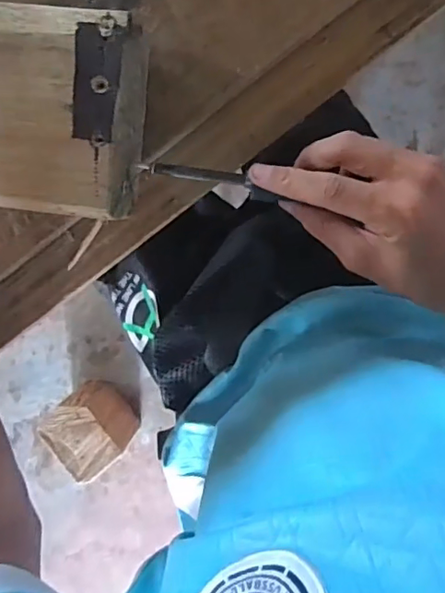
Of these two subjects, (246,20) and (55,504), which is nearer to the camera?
(246,20)

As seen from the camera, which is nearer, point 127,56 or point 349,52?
point 127,56

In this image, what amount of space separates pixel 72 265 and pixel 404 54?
35.75 inches

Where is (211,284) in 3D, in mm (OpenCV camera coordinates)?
(-8, -12, 411)

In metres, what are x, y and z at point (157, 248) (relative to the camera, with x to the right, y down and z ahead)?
(-0.062, -0.050, 0.519)

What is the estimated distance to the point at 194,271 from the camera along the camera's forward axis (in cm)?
48.3

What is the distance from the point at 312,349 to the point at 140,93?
18.5cm

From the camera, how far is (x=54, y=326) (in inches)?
46.78

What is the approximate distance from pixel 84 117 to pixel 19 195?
0.160 feet

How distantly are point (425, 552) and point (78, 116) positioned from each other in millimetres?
221

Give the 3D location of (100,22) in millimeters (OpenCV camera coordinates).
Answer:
(-57, -128, 233)

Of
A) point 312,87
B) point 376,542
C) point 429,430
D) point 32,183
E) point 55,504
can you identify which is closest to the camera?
point 376,542

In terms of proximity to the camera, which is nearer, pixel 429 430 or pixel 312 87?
pixel 429 430

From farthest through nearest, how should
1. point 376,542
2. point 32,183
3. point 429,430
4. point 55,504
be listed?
point 55,504, point 32,183, point 429,430, point 376,542

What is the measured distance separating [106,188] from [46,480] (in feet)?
3.773

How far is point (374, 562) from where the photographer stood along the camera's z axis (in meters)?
0.191

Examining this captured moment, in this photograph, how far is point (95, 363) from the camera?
123.0cm

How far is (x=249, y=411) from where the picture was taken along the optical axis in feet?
1.043

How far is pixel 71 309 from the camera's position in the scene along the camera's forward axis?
1.170m

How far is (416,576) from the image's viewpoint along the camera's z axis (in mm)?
181

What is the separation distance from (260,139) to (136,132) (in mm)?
70

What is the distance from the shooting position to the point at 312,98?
0.932ft

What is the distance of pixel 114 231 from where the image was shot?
0.316 meters
